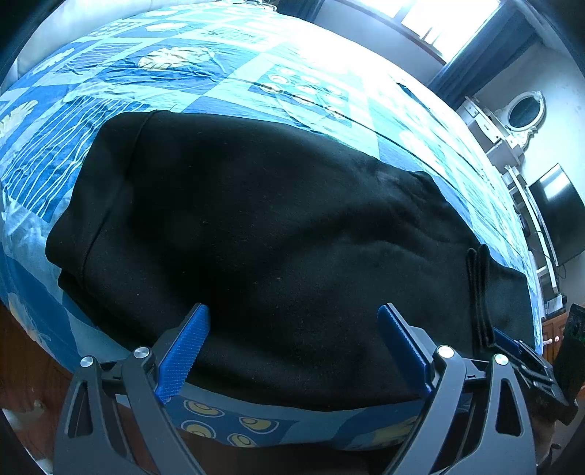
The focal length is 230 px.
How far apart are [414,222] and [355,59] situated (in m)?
0.812

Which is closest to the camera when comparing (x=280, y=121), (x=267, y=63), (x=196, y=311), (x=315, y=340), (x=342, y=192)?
(x=196, y=311)

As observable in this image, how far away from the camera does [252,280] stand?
4.63 inches

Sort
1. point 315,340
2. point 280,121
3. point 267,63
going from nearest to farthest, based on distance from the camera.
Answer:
1. point 315,340
2. point 280,121
3. point 267,63

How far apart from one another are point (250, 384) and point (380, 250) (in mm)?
129

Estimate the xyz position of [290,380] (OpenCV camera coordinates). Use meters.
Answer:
(-0.002, 0.075, 0.108)

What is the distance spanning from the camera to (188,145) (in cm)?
12.3

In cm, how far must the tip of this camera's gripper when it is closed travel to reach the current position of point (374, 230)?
8.5

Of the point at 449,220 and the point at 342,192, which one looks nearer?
the point at 342,192

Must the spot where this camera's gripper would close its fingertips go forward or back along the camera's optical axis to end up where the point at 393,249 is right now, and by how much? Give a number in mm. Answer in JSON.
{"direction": "forward", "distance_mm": 39}

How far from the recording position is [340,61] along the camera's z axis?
49.9 centimetres

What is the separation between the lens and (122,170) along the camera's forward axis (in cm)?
10.9

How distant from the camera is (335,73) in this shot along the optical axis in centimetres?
40.2

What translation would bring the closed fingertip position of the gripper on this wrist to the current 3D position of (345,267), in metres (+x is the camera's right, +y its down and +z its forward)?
(0.034, -0.020, 0.010)

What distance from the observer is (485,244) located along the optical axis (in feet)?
0.723

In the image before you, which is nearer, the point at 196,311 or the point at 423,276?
the point at 196,311

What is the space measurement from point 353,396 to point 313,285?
0.078m

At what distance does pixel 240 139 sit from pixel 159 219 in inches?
2.85

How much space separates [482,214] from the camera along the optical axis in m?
0.379

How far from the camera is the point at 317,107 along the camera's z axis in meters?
0.273

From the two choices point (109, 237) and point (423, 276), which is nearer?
point (109, 237)

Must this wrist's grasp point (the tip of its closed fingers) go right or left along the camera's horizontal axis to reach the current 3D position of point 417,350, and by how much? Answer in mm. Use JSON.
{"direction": "right", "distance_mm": 49}

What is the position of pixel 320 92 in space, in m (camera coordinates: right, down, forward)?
(0.044, -0.249, 0.306)

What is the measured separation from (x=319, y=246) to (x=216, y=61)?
358mm

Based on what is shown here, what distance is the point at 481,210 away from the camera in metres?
0.387

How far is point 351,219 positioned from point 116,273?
0.154 meters

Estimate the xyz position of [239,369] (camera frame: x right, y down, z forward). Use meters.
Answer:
(-0.028, 0.066, 0.103)
